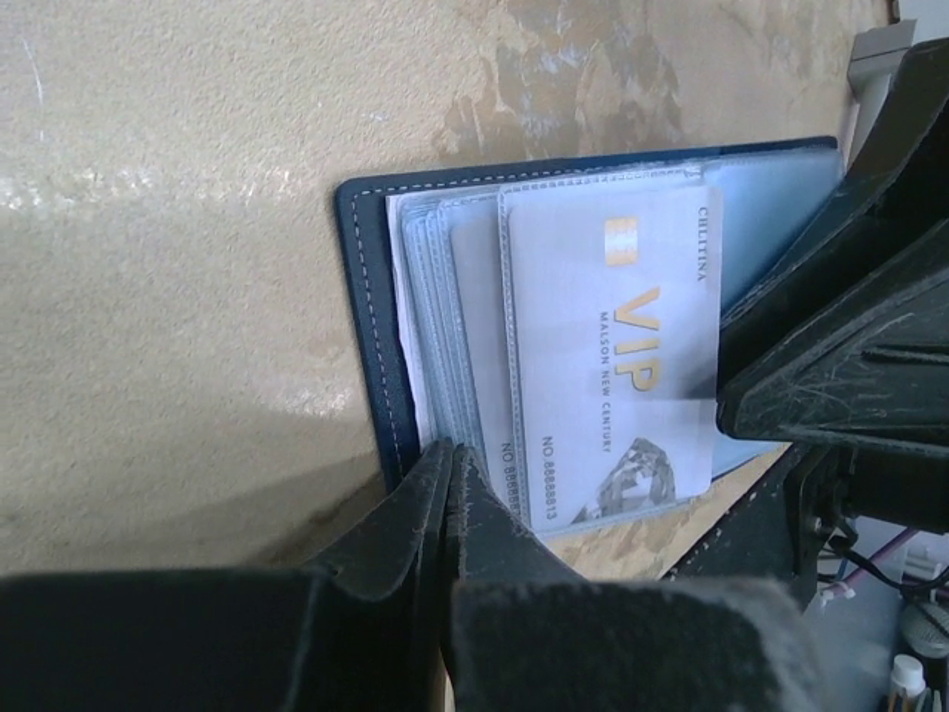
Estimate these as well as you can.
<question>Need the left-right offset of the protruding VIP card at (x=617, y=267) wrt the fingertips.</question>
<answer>Right 1.6 in</answer>
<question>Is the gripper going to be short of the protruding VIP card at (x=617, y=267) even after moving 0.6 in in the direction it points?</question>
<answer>Yes</answer>
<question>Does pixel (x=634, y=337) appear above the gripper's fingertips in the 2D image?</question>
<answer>Yes</answer>
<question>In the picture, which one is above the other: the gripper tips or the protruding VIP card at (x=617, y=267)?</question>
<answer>The protruding VIP card at (x=617, y=267)</answer>
